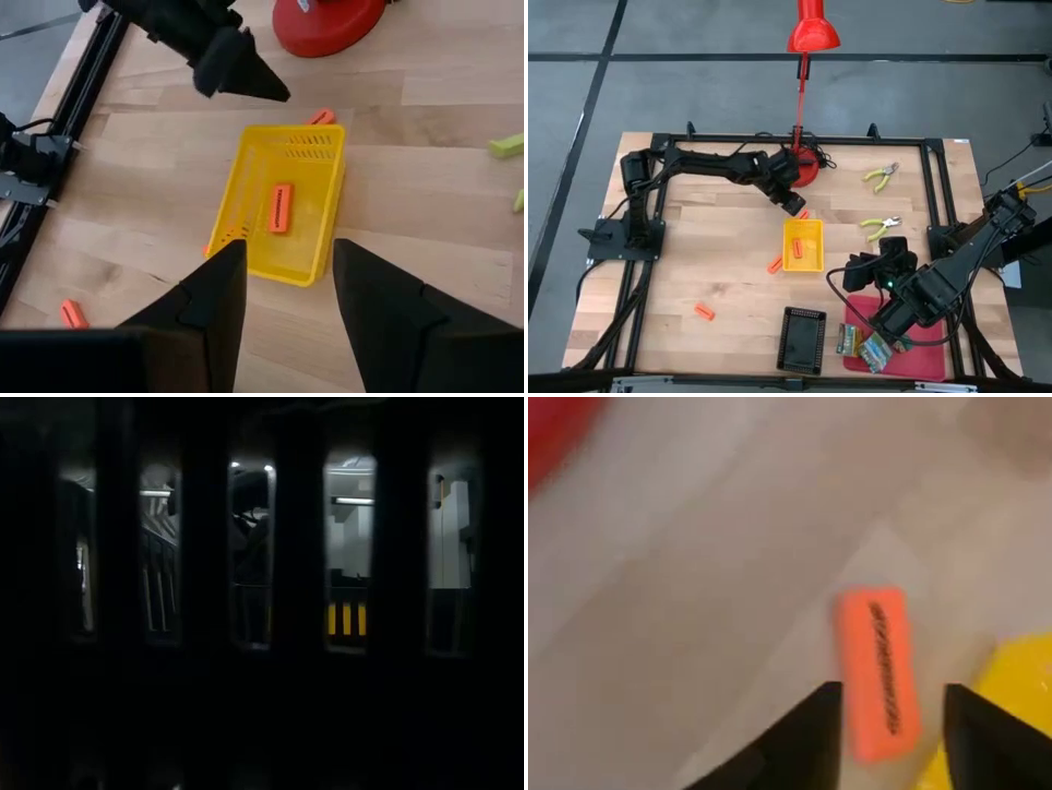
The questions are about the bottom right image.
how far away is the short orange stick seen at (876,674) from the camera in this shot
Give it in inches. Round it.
Roughly 6 inches
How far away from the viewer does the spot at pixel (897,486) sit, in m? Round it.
Roughly 0.17 meters
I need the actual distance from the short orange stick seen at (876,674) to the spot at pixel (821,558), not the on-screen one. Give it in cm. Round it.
Roughly 4 centimeters
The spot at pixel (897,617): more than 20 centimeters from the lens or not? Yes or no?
No
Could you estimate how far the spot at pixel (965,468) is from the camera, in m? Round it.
Roughly 0.19 meters
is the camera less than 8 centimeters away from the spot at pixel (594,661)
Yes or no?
No
